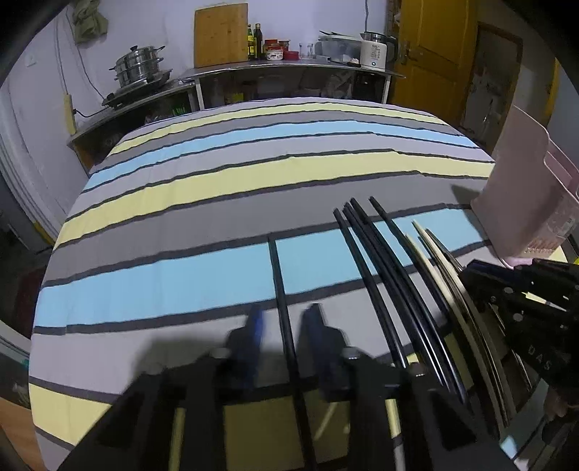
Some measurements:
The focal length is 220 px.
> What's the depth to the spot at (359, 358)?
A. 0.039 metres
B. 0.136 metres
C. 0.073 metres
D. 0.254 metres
C
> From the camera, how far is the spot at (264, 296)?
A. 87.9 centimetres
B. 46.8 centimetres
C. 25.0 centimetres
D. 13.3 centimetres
D
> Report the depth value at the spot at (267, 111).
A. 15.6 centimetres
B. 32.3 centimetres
B
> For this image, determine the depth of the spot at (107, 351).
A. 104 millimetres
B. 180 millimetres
A
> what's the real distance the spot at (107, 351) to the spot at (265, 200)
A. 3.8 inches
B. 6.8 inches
B
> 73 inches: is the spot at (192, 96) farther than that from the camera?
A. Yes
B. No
B
